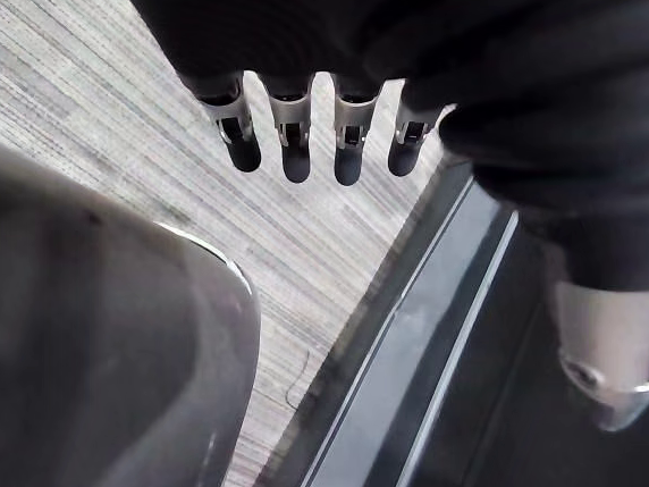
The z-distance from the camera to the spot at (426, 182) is 86 centimeters.
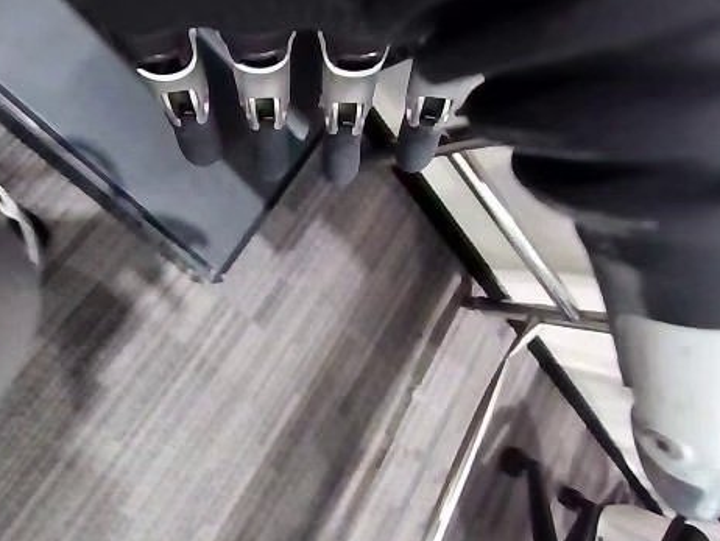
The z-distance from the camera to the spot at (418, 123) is 14 centimeters.
